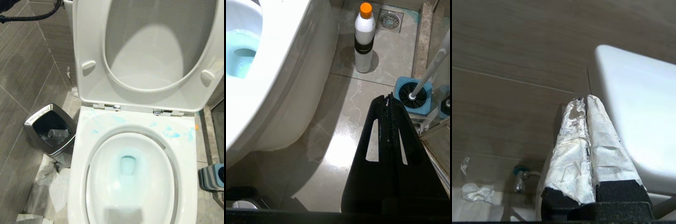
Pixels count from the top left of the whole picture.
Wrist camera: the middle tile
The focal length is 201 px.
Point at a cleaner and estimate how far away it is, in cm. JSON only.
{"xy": [364, 37], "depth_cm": 55.5}
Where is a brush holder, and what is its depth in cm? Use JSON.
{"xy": [414, 96], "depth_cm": 54.8}
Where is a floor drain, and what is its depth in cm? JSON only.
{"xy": [389, 20], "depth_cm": 80.9}
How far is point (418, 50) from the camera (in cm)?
73.3
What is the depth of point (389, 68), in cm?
75.6
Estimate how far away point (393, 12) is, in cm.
82.0
